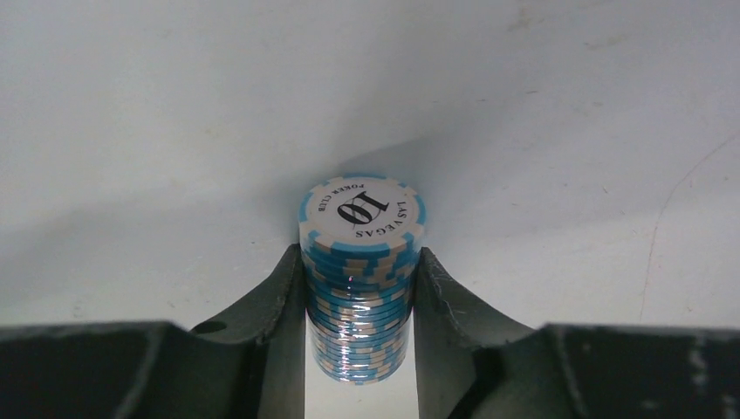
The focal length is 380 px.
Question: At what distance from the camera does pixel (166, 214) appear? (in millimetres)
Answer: 136 millimetres

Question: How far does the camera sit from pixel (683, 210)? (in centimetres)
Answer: 17 centimetres

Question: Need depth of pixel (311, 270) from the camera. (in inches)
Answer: 5 inches

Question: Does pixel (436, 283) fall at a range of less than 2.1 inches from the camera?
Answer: no

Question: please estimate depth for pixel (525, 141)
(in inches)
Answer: 5 inches

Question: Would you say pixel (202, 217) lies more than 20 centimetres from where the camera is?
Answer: no

